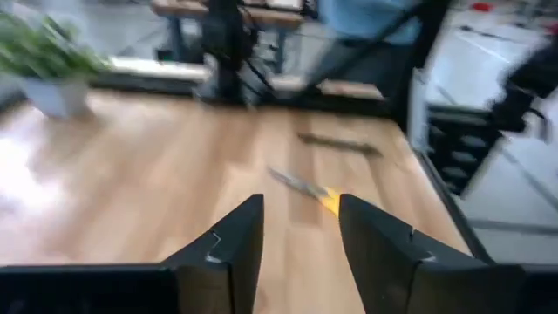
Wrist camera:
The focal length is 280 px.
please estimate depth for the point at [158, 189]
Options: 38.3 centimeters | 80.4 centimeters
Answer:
38.3 centimeters
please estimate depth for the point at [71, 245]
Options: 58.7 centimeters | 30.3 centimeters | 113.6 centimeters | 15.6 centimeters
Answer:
30.3 centimeters
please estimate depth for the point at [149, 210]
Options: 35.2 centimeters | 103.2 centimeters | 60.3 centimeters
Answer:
35.2 centimeters
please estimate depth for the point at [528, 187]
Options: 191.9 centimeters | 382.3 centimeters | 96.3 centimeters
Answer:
191.9 centimeters
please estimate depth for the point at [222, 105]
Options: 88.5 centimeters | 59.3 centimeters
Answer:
59.3 centimeters
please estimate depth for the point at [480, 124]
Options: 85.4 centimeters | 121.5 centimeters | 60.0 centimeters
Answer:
60.0 centimeters
